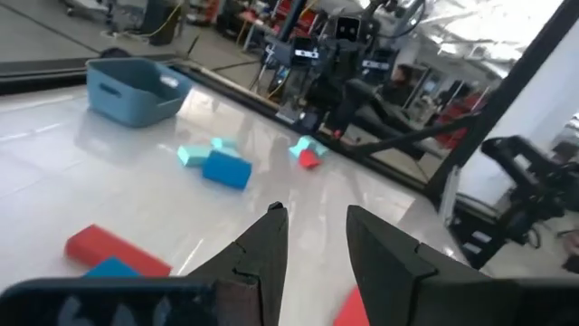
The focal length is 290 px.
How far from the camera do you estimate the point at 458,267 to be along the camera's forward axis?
0.204 ft

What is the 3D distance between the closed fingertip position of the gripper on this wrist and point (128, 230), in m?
0.21

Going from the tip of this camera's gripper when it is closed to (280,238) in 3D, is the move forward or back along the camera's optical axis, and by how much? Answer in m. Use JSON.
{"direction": "back", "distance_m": 0.028}

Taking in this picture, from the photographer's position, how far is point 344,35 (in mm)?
494

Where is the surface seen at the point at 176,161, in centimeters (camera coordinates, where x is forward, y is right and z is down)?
(35.2, -13.9, -0.5)

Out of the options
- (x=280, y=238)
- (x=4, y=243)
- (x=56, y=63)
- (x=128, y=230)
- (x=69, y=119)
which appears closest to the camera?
(x=280, y=238)

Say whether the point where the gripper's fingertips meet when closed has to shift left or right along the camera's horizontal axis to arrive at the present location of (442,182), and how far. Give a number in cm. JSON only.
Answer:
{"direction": "right", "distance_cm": 34.5}

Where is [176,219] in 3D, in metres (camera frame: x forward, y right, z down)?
(0.281, -0.111, 0.052)

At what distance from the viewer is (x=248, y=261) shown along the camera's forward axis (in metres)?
0.07

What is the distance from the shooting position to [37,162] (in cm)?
26.9

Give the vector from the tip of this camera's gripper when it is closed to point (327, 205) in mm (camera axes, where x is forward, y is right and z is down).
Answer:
(296, 38, 35)

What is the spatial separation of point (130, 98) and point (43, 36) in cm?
274.1

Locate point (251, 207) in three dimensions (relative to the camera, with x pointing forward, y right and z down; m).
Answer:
(0.339, -0.046, 0.049)

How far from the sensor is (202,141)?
40.7 centimetres

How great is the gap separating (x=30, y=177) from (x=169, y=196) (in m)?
0.12

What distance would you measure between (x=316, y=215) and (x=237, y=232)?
0.12 meters

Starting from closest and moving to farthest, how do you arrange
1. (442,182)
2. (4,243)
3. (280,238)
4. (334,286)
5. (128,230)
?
(280,238) → (4,243) → (128,230) → (334,286) → (442,182)

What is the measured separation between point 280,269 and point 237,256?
0.02 meters

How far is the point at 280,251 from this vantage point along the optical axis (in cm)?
8.0

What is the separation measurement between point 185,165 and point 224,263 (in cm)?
31.1

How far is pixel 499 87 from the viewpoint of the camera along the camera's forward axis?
617 mm

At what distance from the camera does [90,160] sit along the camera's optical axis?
0.30 metres

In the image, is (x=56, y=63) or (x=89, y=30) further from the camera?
(x=89, y=30)

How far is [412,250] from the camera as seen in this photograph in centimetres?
7.0

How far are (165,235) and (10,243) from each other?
0.336 feet

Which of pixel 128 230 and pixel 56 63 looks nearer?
pixel 128 230

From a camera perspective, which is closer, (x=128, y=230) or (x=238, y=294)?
(x=238, y=294)
